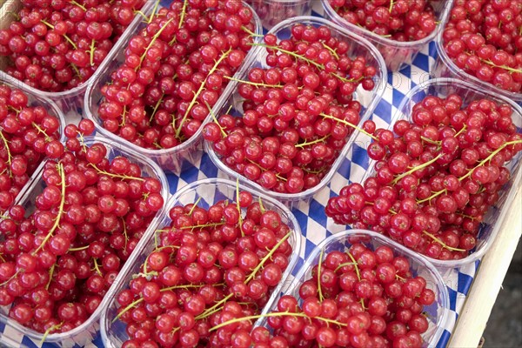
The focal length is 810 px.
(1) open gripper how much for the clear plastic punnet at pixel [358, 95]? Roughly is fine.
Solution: Approximately 9 cm
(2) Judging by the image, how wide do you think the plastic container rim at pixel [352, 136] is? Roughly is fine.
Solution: Approximately 8 cm
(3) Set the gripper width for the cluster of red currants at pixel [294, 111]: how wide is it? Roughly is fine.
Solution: Approximately 10 cm
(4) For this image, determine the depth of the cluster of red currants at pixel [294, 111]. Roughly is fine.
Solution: Approximately 49 cm
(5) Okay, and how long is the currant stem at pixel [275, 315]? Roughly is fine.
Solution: Approximately 7 cm
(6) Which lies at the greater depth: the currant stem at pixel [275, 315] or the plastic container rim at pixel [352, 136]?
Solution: The plastic container rim
